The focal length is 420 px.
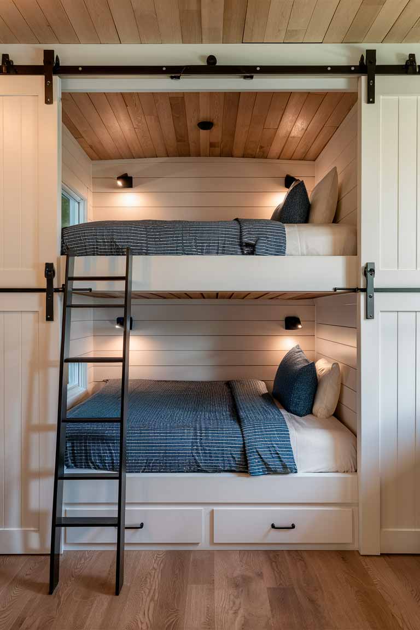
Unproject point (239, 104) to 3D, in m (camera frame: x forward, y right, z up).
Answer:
(2.90, 0.21, 1.46)

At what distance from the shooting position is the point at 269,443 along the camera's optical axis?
2.40 meters

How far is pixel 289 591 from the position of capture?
6.76 feet

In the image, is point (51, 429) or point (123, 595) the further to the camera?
point (51, 429)

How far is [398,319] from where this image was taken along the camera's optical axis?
2430 millimetres

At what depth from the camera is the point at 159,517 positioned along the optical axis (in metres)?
2.41

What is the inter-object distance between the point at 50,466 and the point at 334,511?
65.5 inches

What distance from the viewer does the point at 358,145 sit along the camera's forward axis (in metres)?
2.47

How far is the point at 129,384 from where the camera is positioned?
3.73m

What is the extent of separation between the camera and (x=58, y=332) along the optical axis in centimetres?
244

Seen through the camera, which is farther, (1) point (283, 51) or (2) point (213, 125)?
(2) point (213, 125)

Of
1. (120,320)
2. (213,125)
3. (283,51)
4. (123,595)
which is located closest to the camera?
(123,595)

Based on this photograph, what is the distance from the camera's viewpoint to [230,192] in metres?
3.93

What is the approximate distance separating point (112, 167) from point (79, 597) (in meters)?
3.37

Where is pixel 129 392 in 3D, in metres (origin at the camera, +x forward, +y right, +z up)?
(3.35, -0.65, -0.63)

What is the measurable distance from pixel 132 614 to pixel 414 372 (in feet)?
6.35

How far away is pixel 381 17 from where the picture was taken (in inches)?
85.6

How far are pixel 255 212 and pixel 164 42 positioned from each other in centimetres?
178

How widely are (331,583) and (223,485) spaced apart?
72 centimetres

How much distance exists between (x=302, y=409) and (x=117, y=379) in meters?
1.75

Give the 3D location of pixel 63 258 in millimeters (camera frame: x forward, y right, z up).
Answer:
(2451, -862, 332)

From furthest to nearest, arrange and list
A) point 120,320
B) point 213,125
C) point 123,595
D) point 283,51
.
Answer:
1. point 120,320
2. point 213,125
3. point 283,51
4. point 123,595
